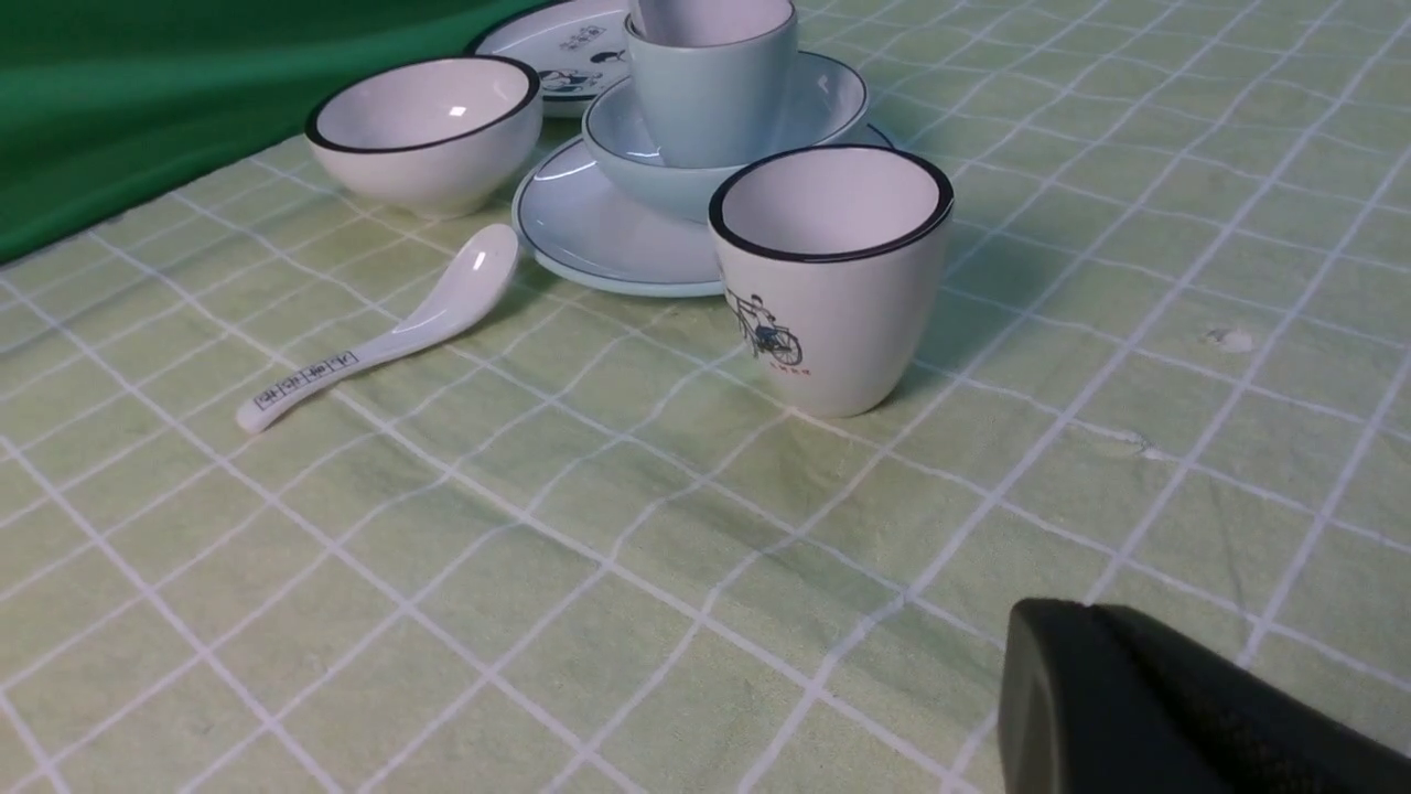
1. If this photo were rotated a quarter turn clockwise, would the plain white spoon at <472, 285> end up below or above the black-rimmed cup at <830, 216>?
Above
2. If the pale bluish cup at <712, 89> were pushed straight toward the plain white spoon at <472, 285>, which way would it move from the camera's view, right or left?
Left
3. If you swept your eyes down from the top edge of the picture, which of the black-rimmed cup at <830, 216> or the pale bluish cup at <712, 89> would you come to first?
The pale bluish cup
